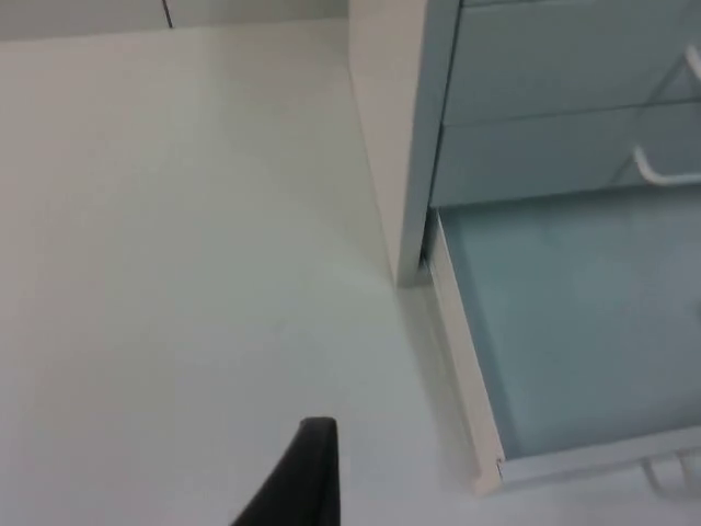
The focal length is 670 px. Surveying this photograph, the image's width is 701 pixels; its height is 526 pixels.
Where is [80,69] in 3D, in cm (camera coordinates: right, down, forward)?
(-25.9, -19.5, 64.1)

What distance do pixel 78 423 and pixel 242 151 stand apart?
10.24 inches

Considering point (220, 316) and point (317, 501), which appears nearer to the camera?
point (317, 501)

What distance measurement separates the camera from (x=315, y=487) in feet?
0.301

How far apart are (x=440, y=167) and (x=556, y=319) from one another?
6.44 inches

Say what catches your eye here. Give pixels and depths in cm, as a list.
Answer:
- open drawer [466, 373]: 43.8 cm

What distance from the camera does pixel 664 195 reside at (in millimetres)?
536

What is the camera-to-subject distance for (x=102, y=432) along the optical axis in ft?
1.476

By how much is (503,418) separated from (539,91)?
0.708 ft

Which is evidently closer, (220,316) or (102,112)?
(220,316)

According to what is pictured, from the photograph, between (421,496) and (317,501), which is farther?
(421,496)

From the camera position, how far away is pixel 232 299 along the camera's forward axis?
1.656ft

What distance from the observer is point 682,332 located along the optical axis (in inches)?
19.07

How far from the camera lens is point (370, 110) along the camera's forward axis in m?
0.524

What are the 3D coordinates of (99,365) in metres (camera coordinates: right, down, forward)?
(-0.180, 0.063, 0.476)

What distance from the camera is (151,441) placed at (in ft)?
1.465

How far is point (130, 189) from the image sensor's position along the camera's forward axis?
0.563 m

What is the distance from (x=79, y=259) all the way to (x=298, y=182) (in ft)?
0.601
